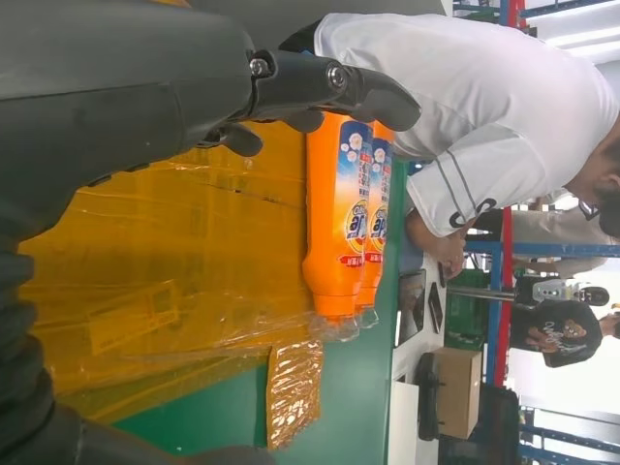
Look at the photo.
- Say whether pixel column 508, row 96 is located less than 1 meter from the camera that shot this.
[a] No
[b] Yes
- b
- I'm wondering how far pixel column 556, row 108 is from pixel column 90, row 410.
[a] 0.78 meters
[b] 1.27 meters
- a
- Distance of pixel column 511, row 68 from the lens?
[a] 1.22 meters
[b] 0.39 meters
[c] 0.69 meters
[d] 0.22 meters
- c
